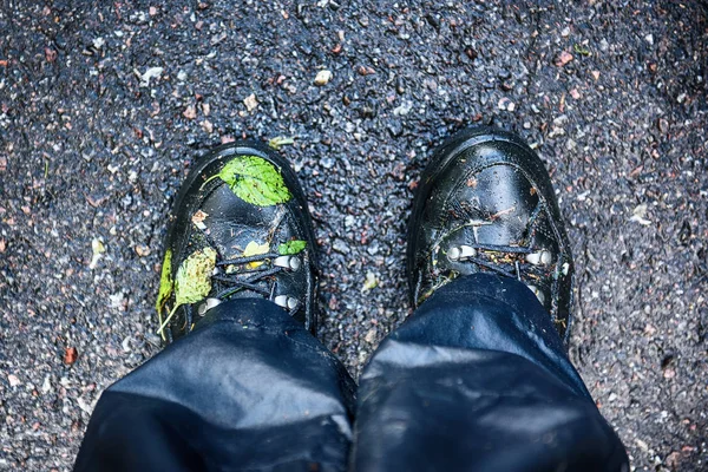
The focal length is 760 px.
Q1. Can I get the width of the wet trekking boot near (490, 222), in mm? Digits only.
A1. 126

Q2. How far away from the viewer does the green leaf on boot near (255, 181) sit, in mm? Digits only.
A2. 532

Q3. What's the distance between the wet trekking boot near (490, 222) and the wet green leaf near (191, 281), in mm? Digits only.
A3. 212

Q4. Find the true width of the green leaf on boot near (255, 181). (Unit: mm) Digits only.
A4. 32

